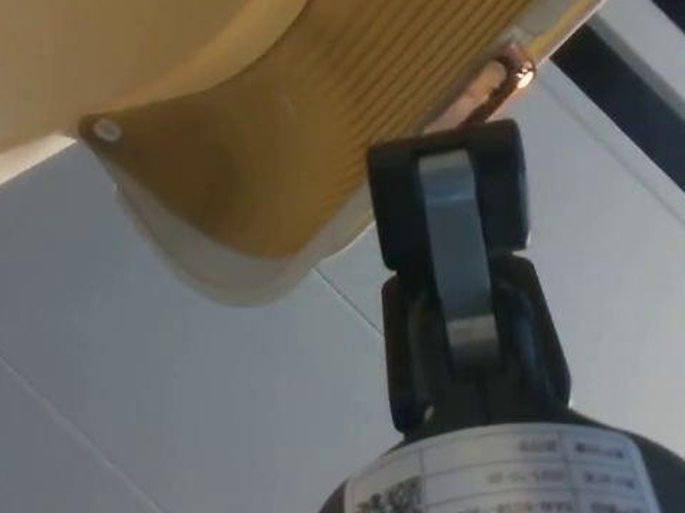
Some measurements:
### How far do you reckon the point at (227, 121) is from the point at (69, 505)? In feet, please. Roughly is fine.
The distance is about 3 feet.

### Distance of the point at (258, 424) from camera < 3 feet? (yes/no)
no

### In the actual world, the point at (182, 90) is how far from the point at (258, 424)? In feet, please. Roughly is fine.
The distance is about 3 feet.

